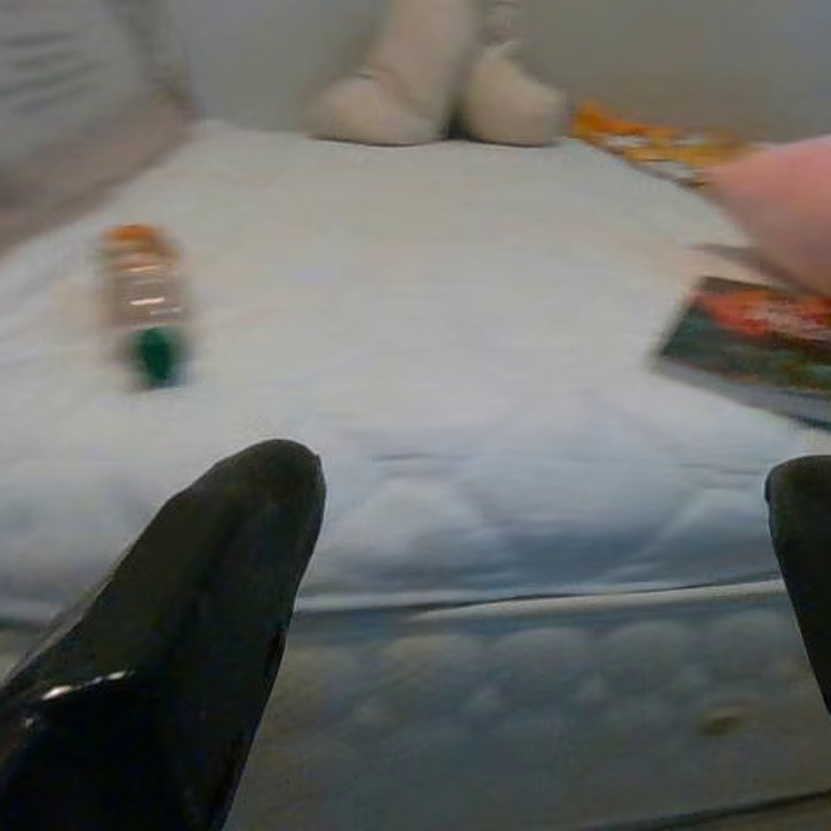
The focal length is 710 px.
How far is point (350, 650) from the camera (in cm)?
39.1
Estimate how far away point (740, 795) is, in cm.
53.1
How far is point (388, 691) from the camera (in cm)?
40.5
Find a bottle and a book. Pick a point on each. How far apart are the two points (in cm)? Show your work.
Bottle: pixel (146, 286), depth: about 45.9 cm
Book: pixel (781, 350), depth: about 51.6 cm
Difference in the image plane: about 44.1 cm
Depth difference = 51.6 - 45.9 = 5.7 cm
Straight-line distance = sqrt(difference in the image plane^2 + depth difference^2) = sqrt(44.1^2 + 5.7^2) = 44.5 cm
